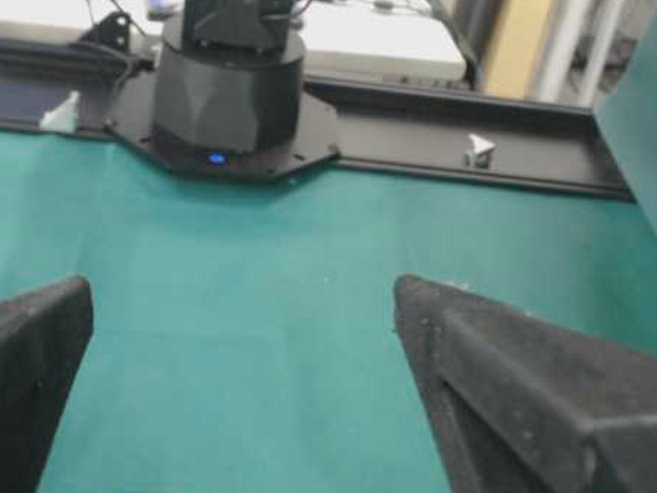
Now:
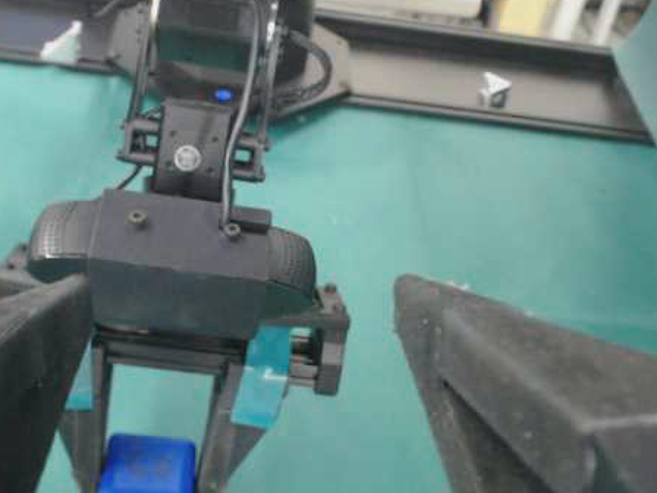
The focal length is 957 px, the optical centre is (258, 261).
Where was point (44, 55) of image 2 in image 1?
[43, 124]
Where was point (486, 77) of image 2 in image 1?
[471, 138]
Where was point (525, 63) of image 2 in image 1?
[510, 124]
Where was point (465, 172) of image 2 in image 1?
[452, 230]
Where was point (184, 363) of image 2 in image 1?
moved
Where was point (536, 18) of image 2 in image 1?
[522, 79]
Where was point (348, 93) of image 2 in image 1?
[337, 156]
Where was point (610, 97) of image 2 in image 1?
[592, 156]
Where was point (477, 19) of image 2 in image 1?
[464, 82]
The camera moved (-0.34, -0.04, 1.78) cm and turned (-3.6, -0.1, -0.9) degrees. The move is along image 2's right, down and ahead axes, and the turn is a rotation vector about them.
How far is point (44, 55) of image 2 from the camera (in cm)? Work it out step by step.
Same point in image 1: (43, 124)
Lens distortion: small
Corrected for the turn = (43, 124) rotated by (3.6, 0.1, 0.9) degrees = (45, 59)
Disparity in y = 59 - 55 = 4 px, too small to triangulate
Estimated depth ≈ 73.2 cm
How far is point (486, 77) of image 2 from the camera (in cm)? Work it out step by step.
Same point in image 1: (471, 138)
Lens distortion: small
Corrected for the turn = (471, 138) rotated by (3.6, 0.1, 0.9) degrees = (477, 80)
Disparity in x = 477 - 486 = -9 px, too small to triangulate
Estimated depth ≈ 80.7 cm
